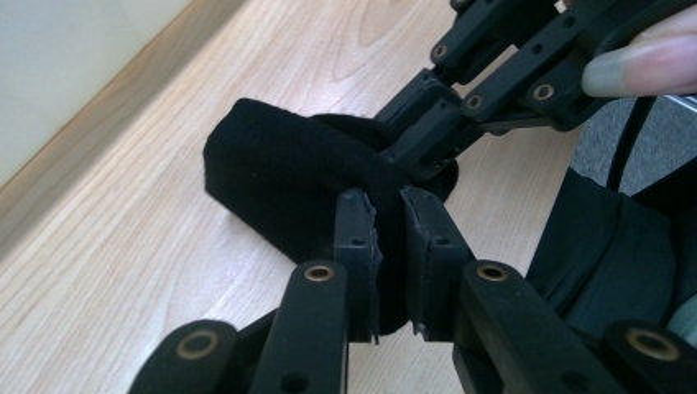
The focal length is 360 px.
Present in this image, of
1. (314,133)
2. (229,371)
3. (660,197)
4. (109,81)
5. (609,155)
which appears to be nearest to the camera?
(229,371)

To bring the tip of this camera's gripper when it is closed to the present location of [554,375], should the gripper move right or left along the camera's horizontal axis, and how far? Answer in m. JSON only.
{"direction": "right", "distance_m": 0.017}

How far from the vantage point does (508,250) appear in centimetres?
17.7

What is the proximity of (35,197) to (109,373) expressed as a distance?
87mm

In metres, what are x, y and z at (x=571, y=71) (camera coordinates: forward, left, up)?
(0.105, -0.066, 0.037)

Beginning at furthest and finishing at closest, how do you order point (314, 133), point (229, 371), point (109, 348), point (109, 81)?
point (109, 81) > point (109, 348) > point (314, 133) > point (229, 371)

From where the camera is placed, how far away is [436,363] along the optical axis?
158 mm

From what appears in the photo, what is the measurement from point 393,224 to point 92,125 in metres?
0.168

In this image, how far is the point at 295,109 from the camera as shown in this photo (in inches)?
7.43

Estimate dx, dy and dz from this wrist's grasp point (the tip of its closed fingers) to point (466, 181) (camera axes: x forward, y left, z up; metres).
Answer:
(0.073, -0.052, 0.016)

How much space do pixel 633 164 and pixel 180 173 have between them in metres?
1.109

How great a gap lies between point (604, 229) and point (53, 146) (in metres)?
0.345

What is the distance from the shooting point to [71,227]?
160 millimetres

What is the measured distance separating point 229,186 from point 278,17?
12.1 cm

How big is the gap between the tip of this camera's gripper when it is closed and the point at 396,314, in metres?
0.033

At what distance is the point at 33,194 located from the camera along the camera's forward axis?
16.3cm

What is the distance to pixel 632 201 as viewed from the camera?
0.961 feet

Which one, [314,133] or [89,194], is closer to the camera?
[314,133]

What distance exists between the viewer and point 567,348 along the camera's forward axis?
1.98 inches

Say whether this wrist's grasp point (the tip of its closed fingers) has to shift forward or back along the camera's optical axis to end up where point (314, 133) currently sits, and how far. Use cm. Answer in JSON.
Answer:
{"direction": "back", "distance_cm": 2.0}

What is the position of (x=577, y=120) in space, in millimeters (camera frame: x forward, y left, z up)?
(110, -71, 24)

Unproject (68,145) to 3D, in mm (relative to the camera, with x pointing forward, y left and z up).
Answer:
(171, 136, 25)

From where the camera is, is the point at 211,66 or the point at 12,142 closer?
the point at 12,142

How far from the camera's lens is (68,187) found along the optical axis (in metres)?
0.165

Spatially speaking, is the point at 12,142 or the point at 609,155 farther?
the point at 609,155

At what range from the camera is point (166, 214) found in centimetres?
16.6

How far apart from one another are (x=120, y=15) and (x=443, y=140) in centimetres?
15.4
